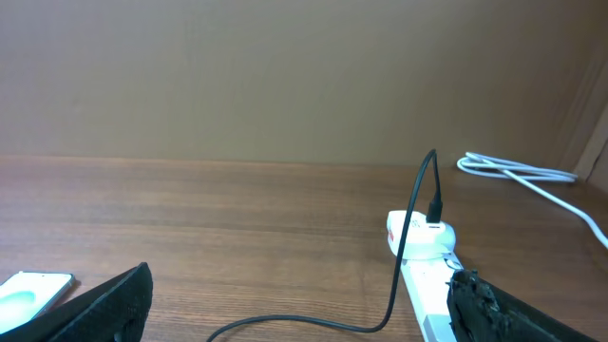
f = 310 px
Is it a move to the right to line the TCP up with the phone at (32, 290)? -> No.
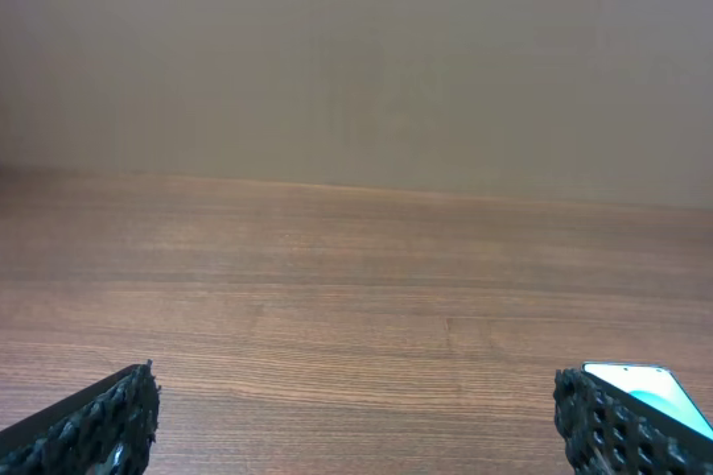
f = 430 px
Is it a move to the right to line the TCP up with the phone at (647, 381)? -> Yes.
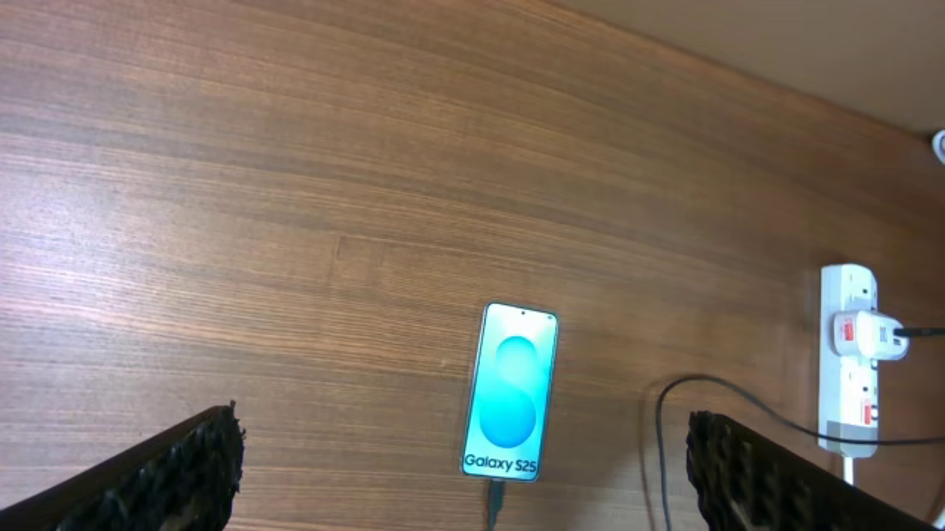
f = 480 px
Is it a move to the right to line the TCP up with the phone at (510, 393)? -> Yes.
